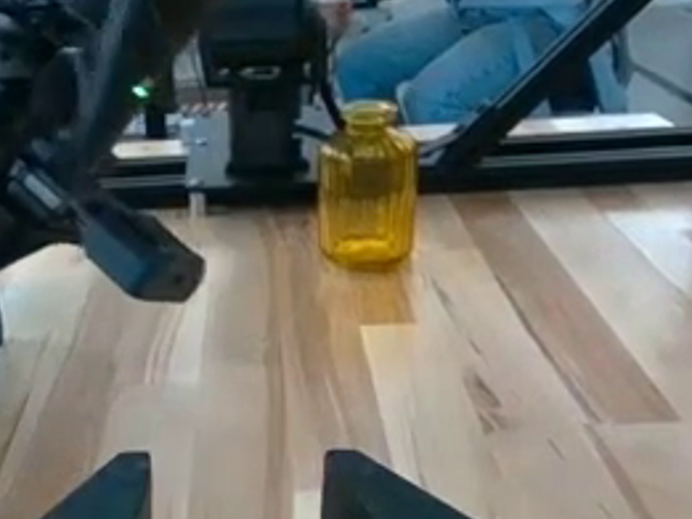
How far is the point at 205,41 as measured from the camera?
613 millimetres

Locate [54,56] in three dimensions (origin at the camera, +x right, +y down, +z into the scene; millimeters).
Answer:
(-106, -75, 308)

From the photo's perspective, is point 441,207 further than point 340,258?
Yes

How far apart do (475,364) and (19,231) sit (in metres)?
0.241

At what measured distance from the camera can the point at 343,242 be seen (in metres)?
0.564

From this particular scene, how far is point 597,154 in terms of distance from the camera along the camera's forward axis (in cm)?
71.7

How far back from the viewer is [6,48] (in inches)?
11.73

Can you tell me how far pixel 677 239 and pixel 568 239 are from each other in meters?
0.066

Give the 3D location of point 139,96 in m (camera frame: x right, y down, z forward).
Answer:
(-0.081, -0.064, 0.334)

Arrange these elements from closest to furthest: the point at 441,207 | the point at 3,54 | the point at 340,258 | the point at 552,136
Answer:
1. the point at 3,54
2. the point at 340,258
3. the point at 441,207
4. the point at 552,136

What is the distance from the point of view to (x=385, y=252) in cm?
56.5

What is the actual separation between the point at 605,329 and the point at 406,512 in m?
0.428

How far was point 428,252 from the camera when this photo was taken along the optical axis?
58.7cm

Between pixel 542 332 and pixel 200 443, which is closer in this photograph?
pixel 200 443

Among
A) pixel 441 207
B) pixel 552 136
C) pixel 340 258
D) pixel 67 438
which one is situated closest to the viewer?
pixel 67 438

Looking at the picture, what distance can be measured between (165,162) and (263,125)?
99 mm

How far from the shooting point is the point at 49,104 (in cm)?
30.7

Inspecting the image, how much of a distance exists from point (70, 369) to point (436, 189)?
1.128 ft

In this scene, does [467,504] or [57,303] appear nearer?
[467,504]

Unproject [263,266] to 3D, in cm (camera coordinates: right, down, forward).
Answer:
(-5.5, 0.5, 56.9)

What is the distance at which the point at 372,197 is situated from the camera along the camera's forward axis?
0.554 m

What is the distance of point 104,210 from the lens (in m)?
0.323

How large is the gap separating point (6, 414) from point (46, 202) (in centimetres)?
13.3
